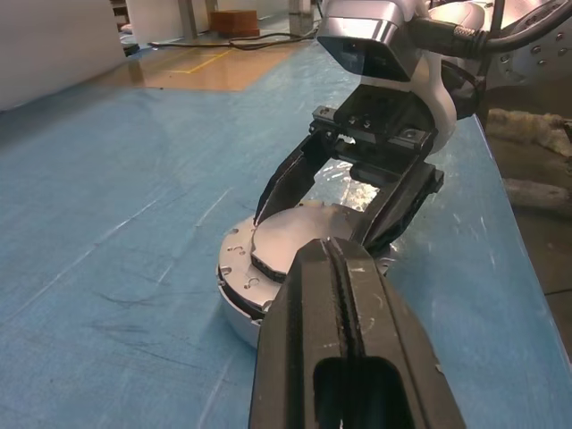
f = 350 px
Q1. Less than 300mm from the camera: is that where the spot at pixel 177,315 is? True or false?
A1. True.

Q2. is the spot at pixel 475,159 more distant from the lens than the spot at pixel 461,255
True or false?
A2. True.

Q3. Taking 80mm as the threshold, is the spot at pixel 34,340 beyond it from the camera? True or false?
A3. True.

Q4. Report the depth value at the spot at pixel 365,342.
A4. Approximately 61mm.

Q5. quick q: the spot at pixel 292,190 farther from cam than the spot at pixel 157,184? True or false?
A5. False.

